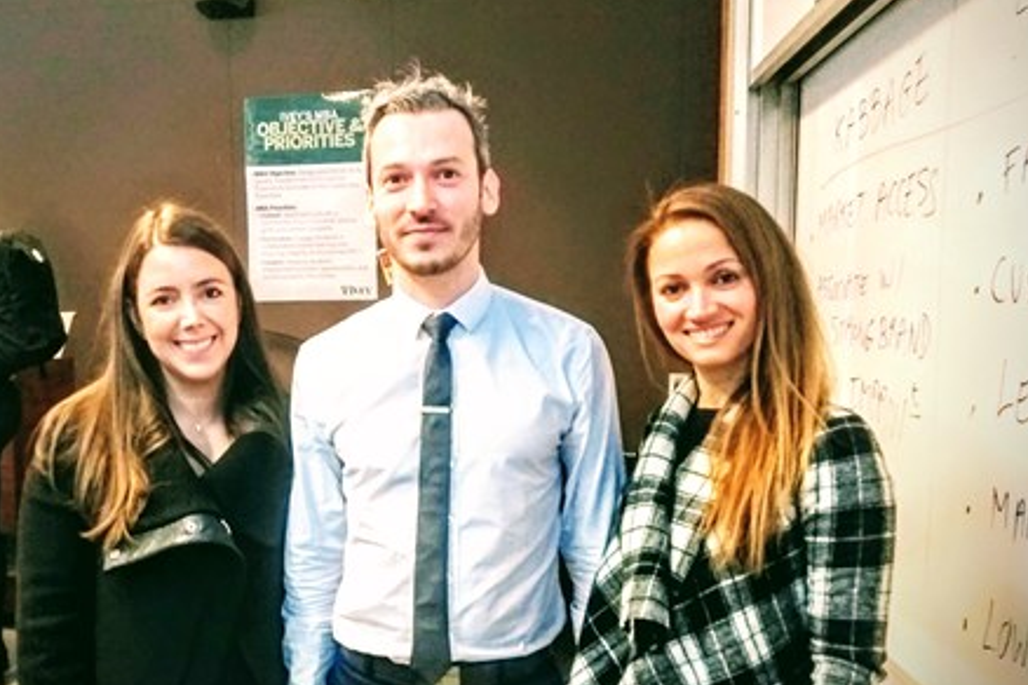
Question: Can you tell if the surface at (160, 646) is more than 3.2 meters away from the camera?
Answer: Nope

Question: Which one is closer up, the man's dark necktie or the blue poster on wall?
Answer: The man's dark necktie

Question: Which of the two, the surface at (341, 294) or the surface at (242, 620), is further from the camera?
Answer: The surface at (341, 294)

Question: Depth estimate for the surface at (491, 550), please. Round it.
Answer: 1.8 meters

Question: Could you tell me how far apart the blue poster on wall near (308, 198) and the man's dark necktie near (435, 505) really are? Round it.
Answer: 2.2 meters

